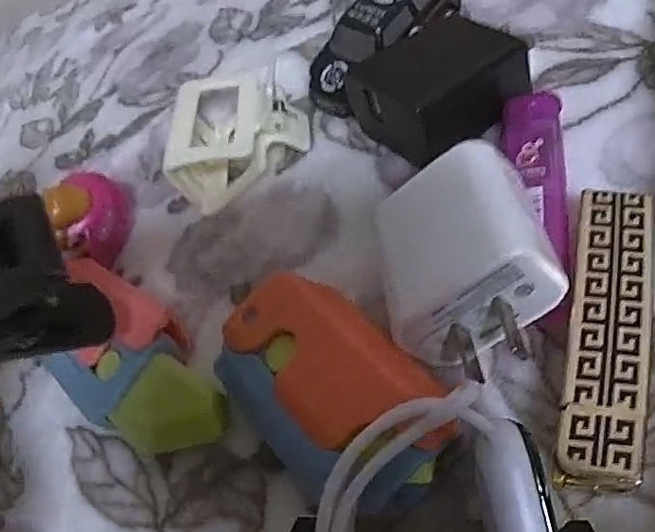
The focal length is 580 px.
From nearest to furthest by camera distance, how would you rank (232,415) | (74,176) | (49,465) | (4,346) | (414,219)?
(4,346), (414,219), (232,415), (49,465), (74,176)

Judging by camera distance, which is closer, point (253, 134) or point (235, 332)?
point (235, 332)

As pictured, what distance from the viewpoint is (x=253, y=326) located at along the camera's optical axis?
0.521 feet

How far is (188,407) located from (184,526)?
36 millimetres

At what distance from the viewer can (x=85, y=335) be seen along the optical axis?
155 millimetres

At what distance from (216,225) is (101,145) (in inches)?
4.85

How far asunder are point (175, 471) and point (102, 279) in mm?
76

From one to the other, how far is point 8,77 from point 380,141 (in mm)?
428

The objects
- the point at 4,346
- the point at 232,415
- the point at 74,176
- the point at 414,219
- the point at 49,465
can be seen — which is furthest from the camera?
the point at 74,176

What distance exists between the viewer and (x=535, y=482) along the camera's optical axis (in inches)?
4.06

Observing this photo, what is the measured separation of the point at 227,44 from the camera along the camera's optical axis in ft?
0.986

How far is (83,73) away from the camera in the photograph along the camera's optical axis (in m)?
0.371

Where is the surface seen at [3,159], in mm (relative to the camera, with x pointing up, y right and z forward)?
(83, -226, 356)

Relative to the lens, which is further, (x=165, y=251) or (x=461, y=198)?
(x=165, y=251)

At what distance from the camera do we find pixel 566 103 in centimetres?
18.9

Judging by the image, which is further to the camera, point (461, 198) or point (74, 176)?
point (74, 176)

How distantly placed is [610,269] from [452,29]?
0.107 meters

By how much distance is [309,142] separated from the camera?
22.5 centimetres

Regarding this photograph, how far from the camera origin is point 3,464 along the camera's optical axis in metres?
0.204

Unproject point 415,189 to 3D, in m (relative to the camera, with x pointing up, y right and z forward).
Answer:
(0.020, 0.023, 0.152)

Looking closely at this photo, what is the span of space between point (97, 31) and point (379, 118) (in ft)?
1.071

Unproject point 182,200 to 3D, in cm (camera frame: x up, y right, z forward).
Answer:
(2.9, -6.1, 23.7)

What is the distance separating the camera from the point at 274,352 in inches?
6.05
